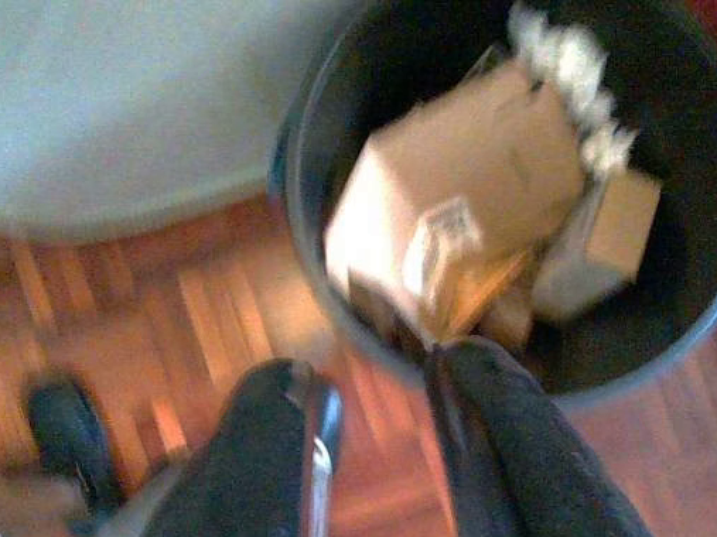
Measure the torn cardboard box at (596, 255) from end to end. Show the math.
Real size ≈ 13.9 cm
Edge pixels: (554, 322), (648, 176)
Size in pixels = √((648 − 554)² + (322 − 176)²) = 174 px
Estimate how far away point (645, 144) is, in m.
0.416
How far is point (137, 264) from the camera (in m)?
0.638
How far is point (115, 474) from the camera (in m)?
0.632
